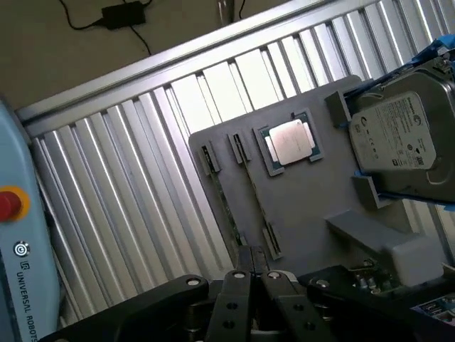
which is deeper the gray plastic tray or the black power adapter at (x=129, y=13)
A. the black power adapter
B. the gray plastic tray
A. the black power adapter
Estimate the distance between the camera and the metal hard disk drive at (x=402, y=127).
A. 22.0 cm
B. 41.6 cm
A. 22.0 cm
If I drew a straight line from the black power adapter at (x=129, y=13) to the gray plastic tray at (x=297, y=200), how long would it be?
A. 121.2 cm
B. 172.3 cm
A. 121.2 cm
